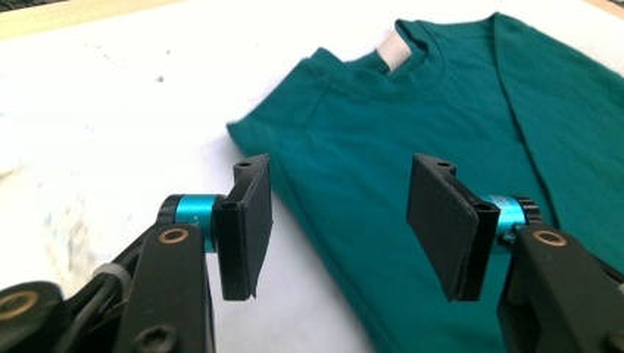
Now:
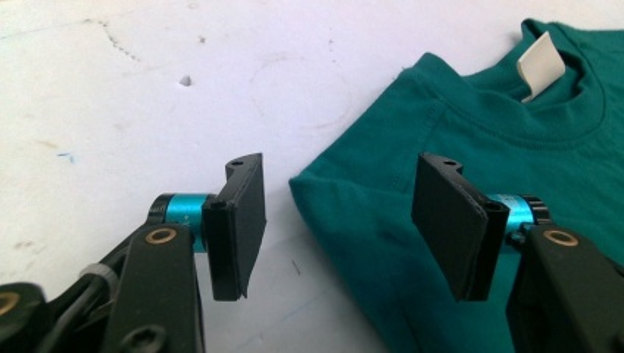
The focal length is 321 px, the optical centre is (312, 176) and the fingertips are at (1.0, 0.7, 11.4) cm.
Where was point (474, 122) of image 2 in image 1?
[349, 88]
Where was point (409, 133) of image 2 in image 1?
[306, 98]
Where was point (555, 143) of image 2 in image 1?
[403, 97]
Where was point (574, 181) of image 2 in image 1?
[413, 119]
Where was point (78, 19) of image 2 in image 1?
[79, 44]
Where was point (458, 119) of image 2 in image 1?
[338, 88]
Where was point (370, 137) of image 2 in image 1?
[279, 102]
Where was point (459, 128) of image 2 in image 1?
[339, 93]
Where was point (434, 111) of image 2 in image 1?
[323, 83]
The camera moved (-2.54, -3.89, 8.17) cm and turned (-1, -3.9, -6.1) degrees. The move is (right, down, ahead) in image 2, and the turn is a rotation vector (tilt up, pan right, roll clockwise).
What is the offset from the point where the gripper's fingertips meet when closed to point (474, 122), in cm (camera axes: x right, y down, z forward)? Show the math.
In image 1: (349, 88)
Lens distortion: small
With the camera's turn undone = (349, 88) rotated by (1, 3.9, 6.1) degrees = (381, 87)
Parallax in x = 381 − 474 = -93 px
Pixels from centre = 381 − 312 = 69 px
Depth = (focal length × move right − pixels from centre × move ahead) ÷ parallax = (321 × (-2.54) − 69 × 8.17) ÷ (-93) = (-815.34 − 563.73) ÷ (-93) = -1379.07 ÷ (-93) = 14.8 cm
Right of the camera = (x − centre x) × depth ÷ focal length = (474 − 312) × 14.8 ÷ 321 = 7.5 cm
Down from the camera = (y − centre y) × depth ÷ focal length = (122 − 176) × 14.8 ÷ 321 = -2.5 cm
From the fingertips = (right, down, depth) − fingertips = (7.5, -2.5, 14.8) − (1.0, 0.7, 11.4) = (6.5, -3.2, 3.4) cm
Between the fingers? no
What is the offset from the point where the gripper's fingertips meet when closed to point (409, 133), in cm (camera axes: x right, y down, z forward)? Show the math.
In image 1: (306, 98)
Lens distortion: small
With the camera's turn undone = (306, 98) rotated by (1, 3.9, 6.1) degrees = (337, 93)
Parallax in x = 337 − 409 = -72 px
Pixels from centre = 337 − 312 = 25 px
Depth = (focal length × move right − pixels from centre × move ahead) ÷ parallax = (321 × (-2.54) − 25 × 8.17) ÷ (-72) = (-815.34 − 204.25) ÷ (-72) = -1019.59 ÷ (-72) = 14.2 cm
Right of the camera = (x − centre x) × depth ÷ focal length = (409 − 312) × 14.2 ÷ 321 = 4.3 cm
Down from the camera = (y − centre y) × depth ÷ focal length = (133 − 176) × 14.2 ÷ 321 = -1.9 cm
From the fingertips = (right, down, depth) − fingertips = (4.3, -1.9, 14.2) − (1.0, 0.7, 11.4) = (3.3, -2.6, 2.8) cm
Between the fingers? no
